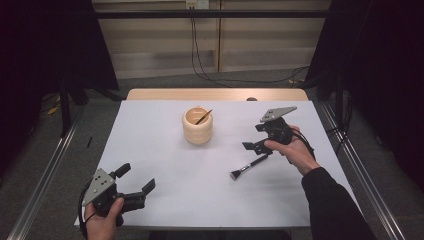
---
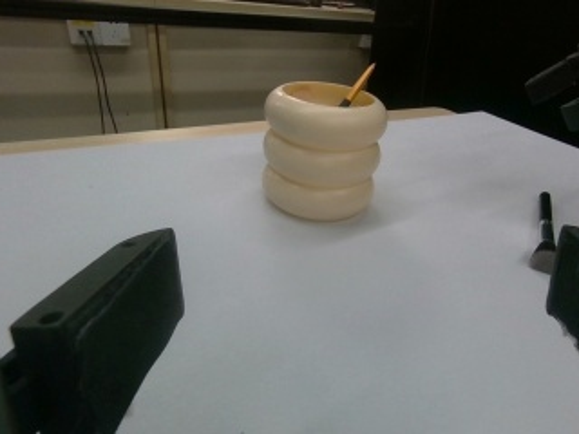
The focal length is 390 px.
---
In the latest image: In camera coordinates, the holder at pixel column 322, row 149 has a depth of 0.30 m.
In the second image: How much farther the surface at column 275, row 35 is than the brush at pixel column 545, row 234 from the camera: 1.29 m.
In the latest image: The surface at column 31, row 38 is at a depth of 1.21 m.
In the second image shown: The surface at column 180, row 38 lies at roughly 1.44 m from the camera.
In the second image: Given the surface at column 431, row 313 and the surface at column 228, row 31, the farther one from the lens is the surface at column 228, row 31.
